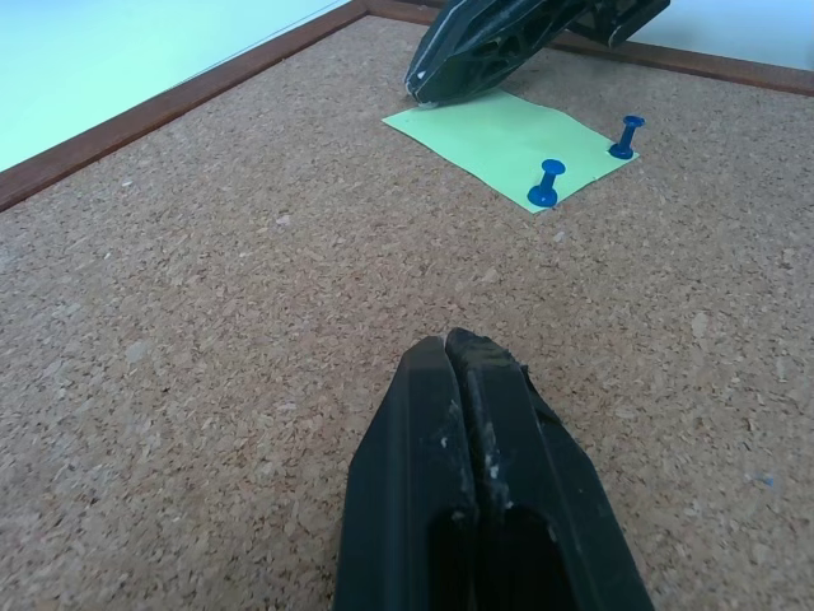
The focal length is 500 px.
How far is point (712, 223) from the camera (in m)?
0.139
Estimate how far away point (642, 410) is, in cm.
10.0
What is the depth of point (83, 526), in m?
0.087
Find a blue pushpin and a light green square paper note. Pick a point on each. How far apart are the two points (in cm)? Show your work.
Blue pushpin: pixel (541, 196), depth ~ 14.6 cm
Light green square paper note: pixel (499, 134), depth ~ 17.4 cm
Offset in the image plane ~ 2.9 cm
Depth offset = 17.4 - 14.6 = 2.8 cm
Total distance = sqrt(offset in the image plane**2 + depth offset**2) = sqrt(2.9**2 + 2.8**2) = 4.0 cm
